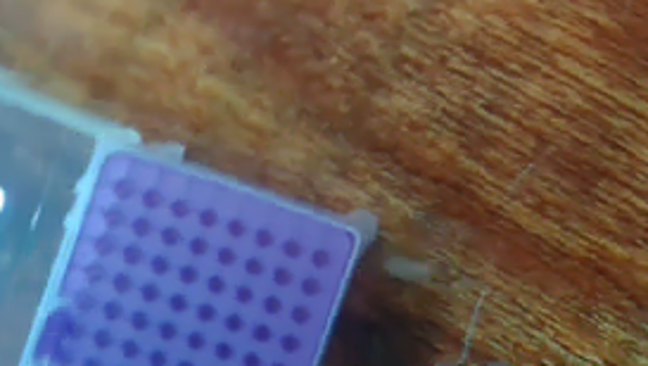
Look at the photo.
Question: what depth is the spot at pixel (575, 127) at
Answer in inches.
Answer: Approximately 13.8 inches.

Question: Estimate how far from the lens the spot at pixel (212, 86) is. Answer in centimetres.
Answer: Approximately 37.6 centimetres.

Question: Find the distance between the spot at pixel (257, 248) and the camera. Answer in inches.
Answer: Approximately 13.0 inches.

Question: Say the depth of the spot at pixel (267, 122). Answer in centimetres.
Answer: Approximately 37.3 centimetres.

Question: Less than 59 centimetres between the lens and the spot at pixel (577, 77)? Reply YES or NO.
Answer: YES.

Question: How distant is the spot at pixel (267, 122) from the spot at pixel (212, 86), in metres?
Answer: Approximately 0.022 metres.

